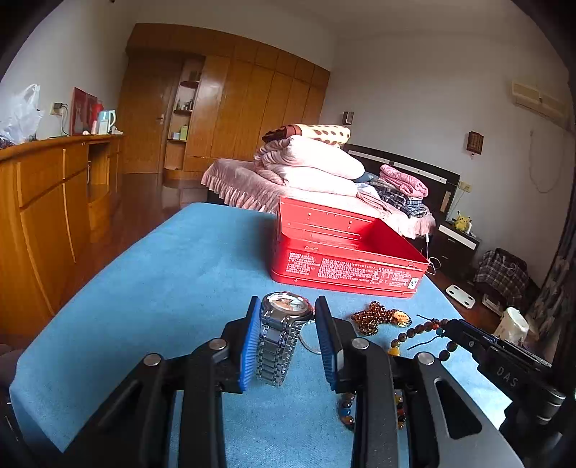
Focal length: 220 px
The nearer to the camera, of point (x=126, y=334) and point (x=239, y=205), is point (x=126, y=334).
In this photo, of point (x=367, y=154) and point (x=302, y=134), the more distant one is point (x=367, y=154).
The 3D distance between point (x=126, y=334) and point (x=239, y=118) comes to 11.9 feet.
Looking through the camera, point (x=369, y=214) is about 4.4 feet away.
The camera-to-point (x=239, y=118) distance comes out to 10.0 feet.
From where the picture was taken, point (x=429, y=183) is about 7.2 feet away.
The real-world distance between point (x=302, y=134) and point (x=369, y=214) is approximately 2.1 feet.
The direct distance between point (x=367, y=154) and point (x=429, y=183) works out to 3.6 feet.
